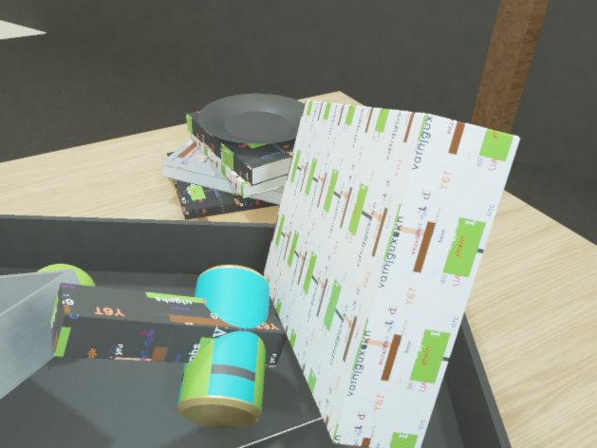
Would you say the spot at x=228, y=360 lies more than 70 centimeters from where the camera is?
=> No.
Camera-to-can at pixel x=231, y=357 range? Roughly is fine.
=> 42 centimeters.
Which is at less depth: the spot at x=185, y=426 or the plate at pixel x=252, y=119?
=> The spot at x=185, y=426.
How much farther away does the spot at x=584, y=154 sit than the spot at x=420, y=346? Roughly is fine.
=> 232 centimeters.
